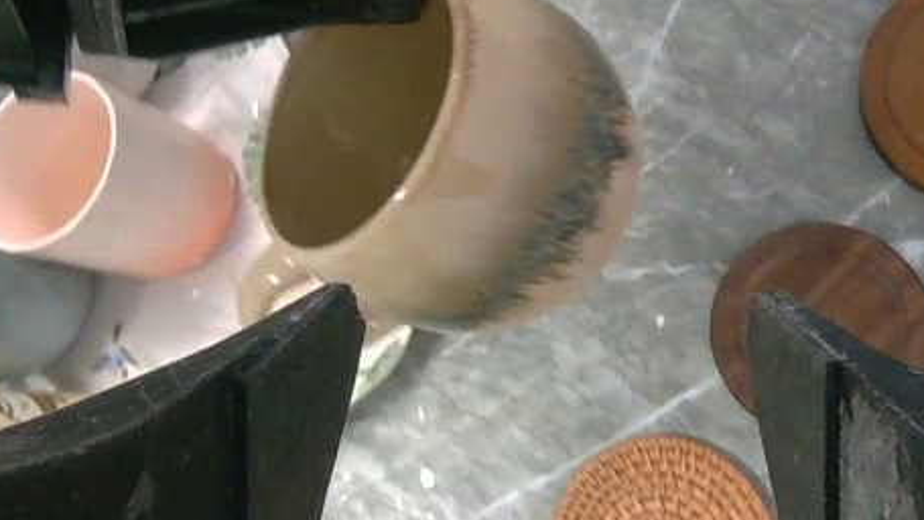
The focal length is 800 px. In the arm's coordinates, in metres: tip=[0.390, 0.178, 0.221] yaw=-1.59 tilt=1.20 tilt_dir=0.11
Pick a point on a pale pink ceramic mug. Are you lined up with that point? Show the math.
Pale pink ceramic mug: at (116, 171)
Going straight down, the gripper lands at: (724, 380)
Offset right in the picture ≈ -0.255 m
Offset up in the picture ≈ 0.090 m
Picture right, in the arm's axes = (cos(yaw), sin(yaw)) = (cos(-1.59), sin(-1.59)) = (-0.019, -1.000)
Picture up, in the arm's axes = (-sin(yaw), cos(yaw)) = (1.000, -0.019)
Move = offset right × picture right + offset up × picture up = -0.255 × (-0.019, -1.000) + 0.090 × (1.000, -0.019) = (0.095, 0.253) m
New position = tip + move = (0.390, 0.178) + (0.095, 0.253) = (0.485, 0.431) m
Length of the move = √(0.095² + 0.253²) = 0.270 m
Lined up (within 0.02 m)? 0.270 ≥ 0.02, so no
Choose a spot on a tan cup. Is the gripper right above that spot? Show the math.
Tan cup: at (451, 161)
Going straight down, the gripper lands at: (724, 380)
Offset right in the picture ≈ -0.034 m
Offset up in the picture ≈ 0.035 m
Picture right, in the arm's axes = (cos(yaw), sin(yaw)) = (cos(-1.59), sin(-1.59)) = (-0.019, -1.000)
Picture up, in the arm's axes = (-sin(yaw), cos(yaw)) = (1.000, -0.019)
Move = offset right × picture right + offset up × picture up = -0.034 × (-0.019, -1.000) + 0.035 × (1.000, -0.019) = (0.036, 0.033) m
New position = tip + move = (0.390, 0.178) + (0.036, 0.033) = (0.426, 0.211) m
Length of the move = √(0.036² + 0.033²) = 0.049 m
Lined up (within 0.02 m)? 0.049 ≥ 0.02, so no
